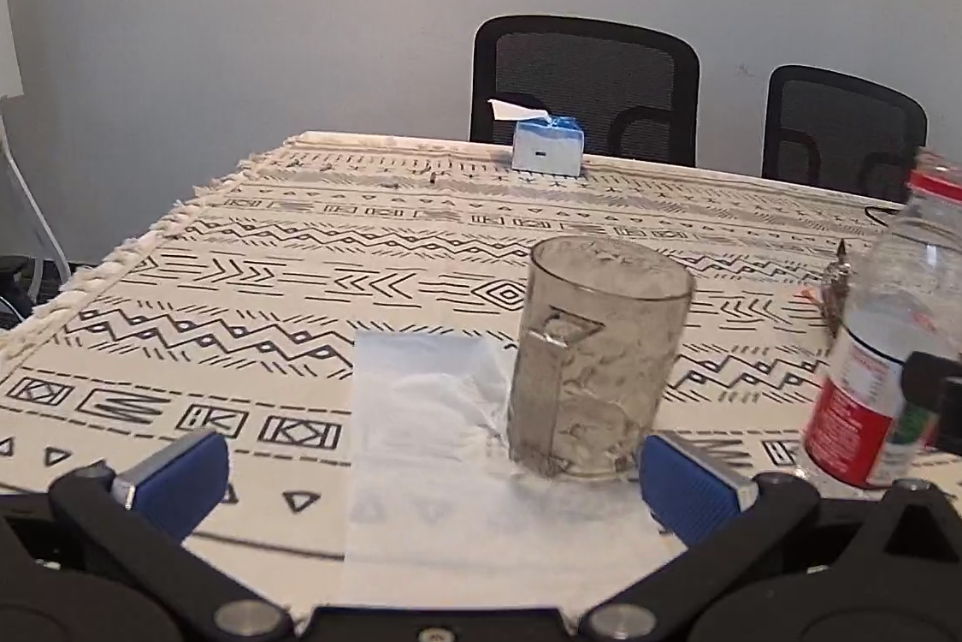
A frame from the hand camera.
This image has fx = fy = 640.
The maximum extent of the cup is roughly 0.111 m.
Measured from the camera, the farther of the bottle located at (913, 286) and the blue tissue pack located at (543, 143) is the blue tissue pack.
